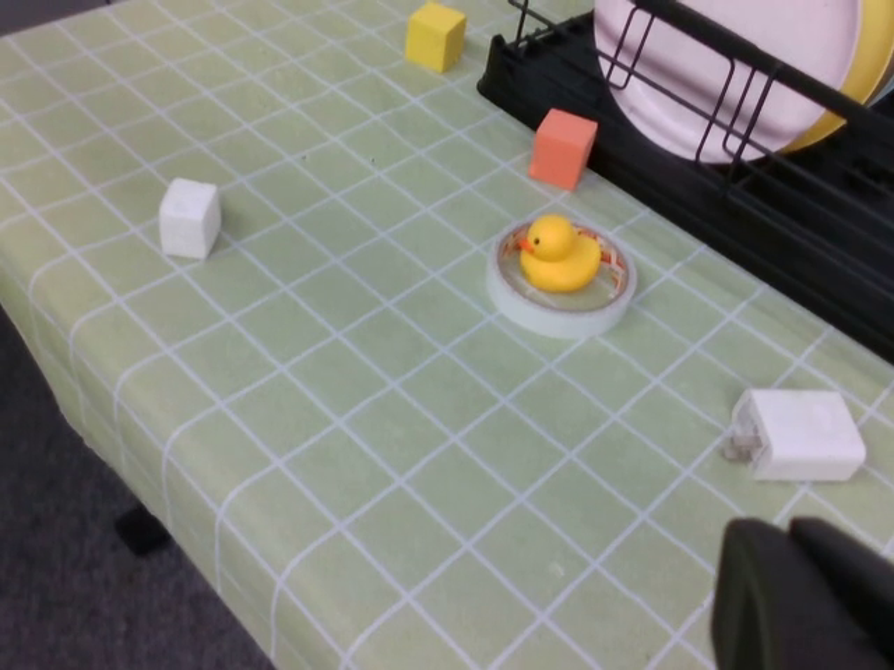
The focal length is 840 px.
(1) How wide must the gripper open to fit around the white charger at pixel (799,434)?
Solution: 0.048 m
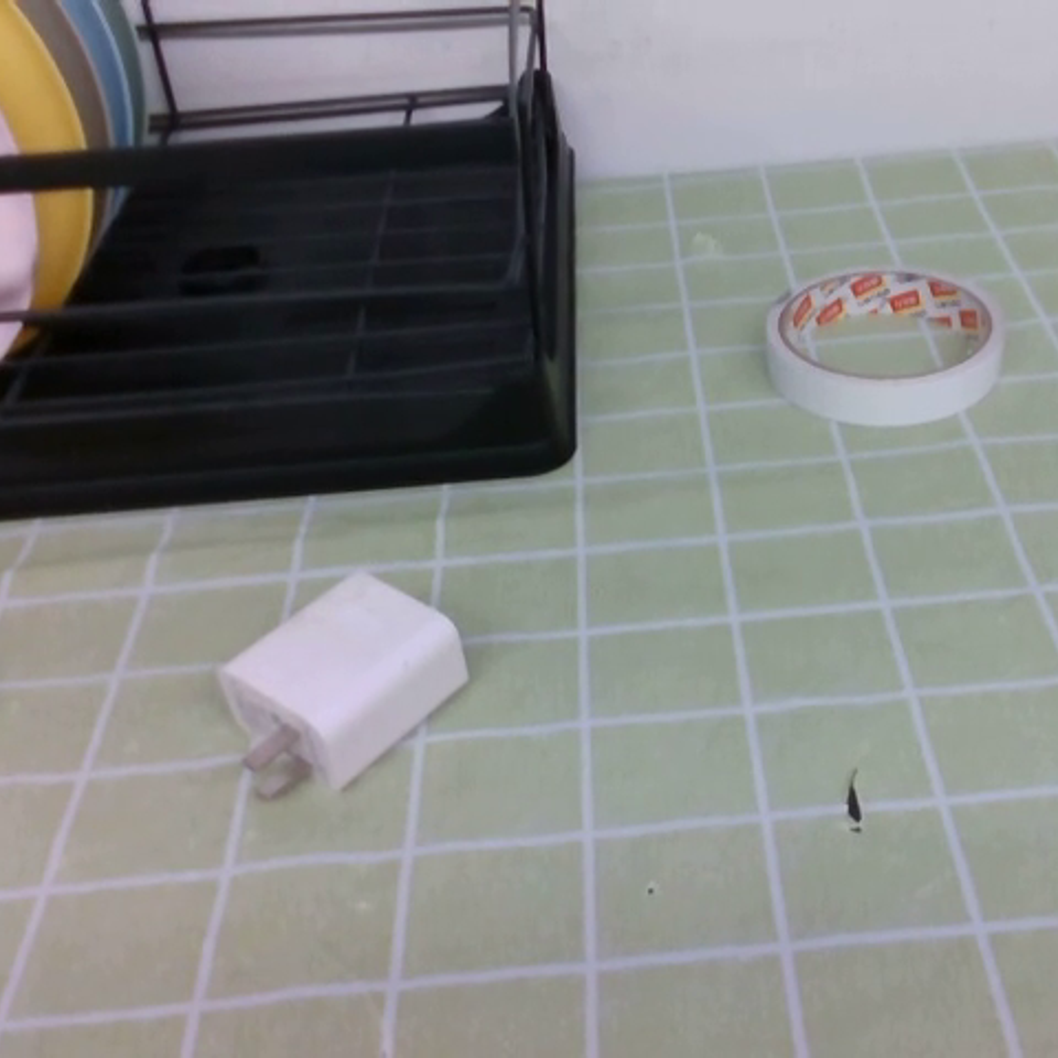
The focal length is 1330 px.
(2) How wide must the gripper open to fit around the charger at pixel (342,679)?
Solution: 0.066 m
